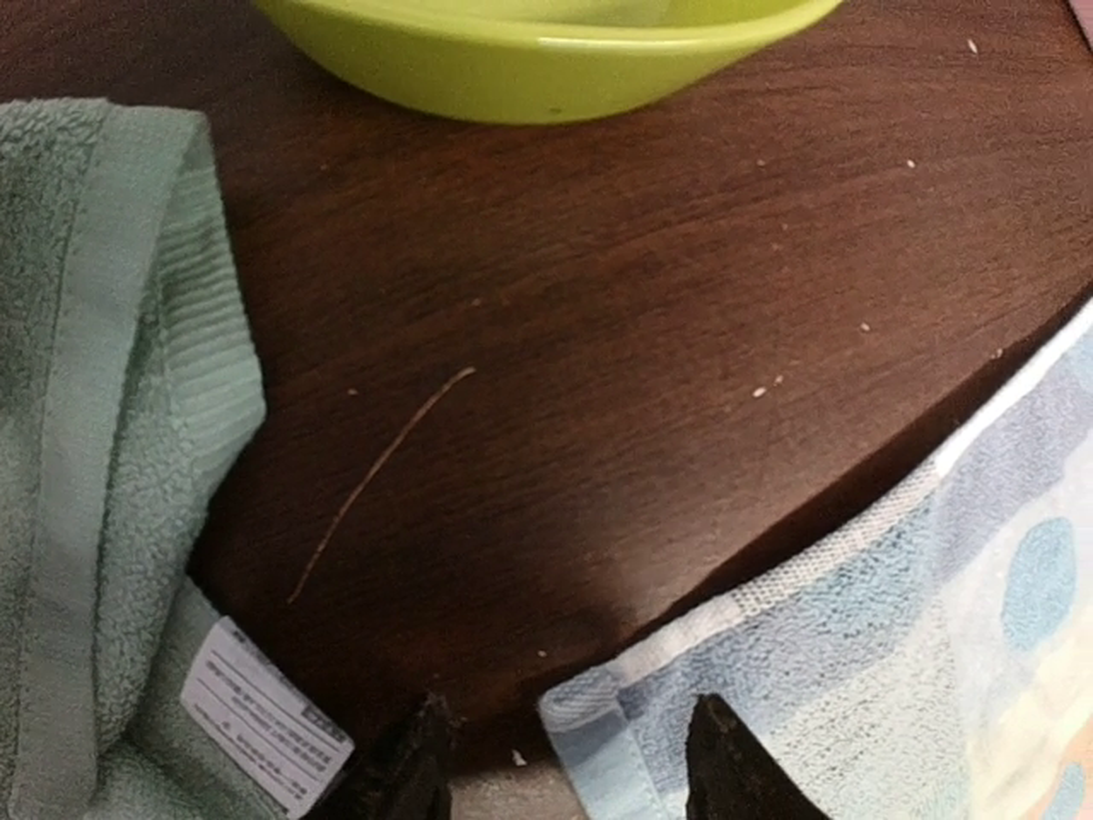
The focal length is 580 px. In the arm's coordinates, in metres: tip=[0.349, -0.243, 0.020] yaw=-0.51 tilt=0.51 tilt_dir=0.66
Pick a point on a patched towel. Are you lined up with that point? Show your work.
Patched towel: at (909, 665)
Going straight down, the gripper lands at: (556, 705)
Gap right in the image ≈ 0.091 m
Gap up in the image ≈ -0.007 m, ignoring height (the point only appears above the landing spot because of the viewpoint)
Image right, in the arm's axes = (cos(yaw), sin(yaw)) = (cos(-0.51), sin(-0.51)) = (0.873, -0.488)
Image up, in the arm's axes = (-sin(yaw), cos(yaw)) = (0.488, 0.873)
Move = gap right × image right + gap up × image up = 0.091 × (0.873, -0.488) + (-0.007) × (0.488, 0.873) = (0.076, -0.051) m
New position = tip + move = (0.349, -0.243) + (0.076, -0.051) = (0.425, -0.294) m
Distance to move = √(0.076² + (-0.051)²) = 0.092 m
Lined up (within 0.02 m)? 0.092 ≥ 0.02, so no
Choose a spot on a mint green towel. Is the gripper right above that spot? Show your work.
Mint green towel: at (130, 380)
Going straight down, the gripper lands at: (556, 705)
Gap right in the image ≈ -0.074 m
Gap up in the image ≈ 0.060 m
Image right, in the arm's axes = (cos(yaw), sin(yaw)) = (cos(-0.51), sin(-0.51)) = (0.873, -0.488)
Image up, in the arm's axes = (-sin(yaw), cos(yaw)) = (0.488, 0.873)
Move = gap right × image right + gap up × image up = -0.074 × (0.873, -0.488) + 0.060 × (0.488, 0.873) = (-0.035, 0.088) m
New position = tip + move = (0.349, -0.243) + (-0.035, 0.088) = (0.314, -0.155) m
Distance to move = √((-0.035)² + 0.088²) = 0.095 m
Lined up (within 0.02 m)? 0.095 ≥ 0.02, so no
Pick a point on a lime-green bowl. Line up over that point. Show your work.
Lime-green bowl: at (487, 60)
Going straight down, the gripper lands at: (556, 705)
Gap right in the image ≈ -0.018 m
Gap up in the image ≈ 0.093 m
Image right, in the arm's axes = (cos(yaw), sin(yaw)) = (cos(-0.51), sin(-0.51)) = (0.873, -0.488)
Image up, in the arm's axes = (-sin(yaw), cos(yaw)) = (0.488, 0.873)
Move = gap right × image right + gap up × image up = -0.018 × (0.873, -0.488) + 0.093 × (0.488, 0.873) = (0.030, 0.090) m
New position = tip + move = (0.349, -0.243) + (0.030, 0.090) = (0.379, -0.153) m
Distance to move = √(0.030² + 0.090²) = 0.095 m
Already lined up (within 0.02 m)? 0.095 ≥ 0.02, so no
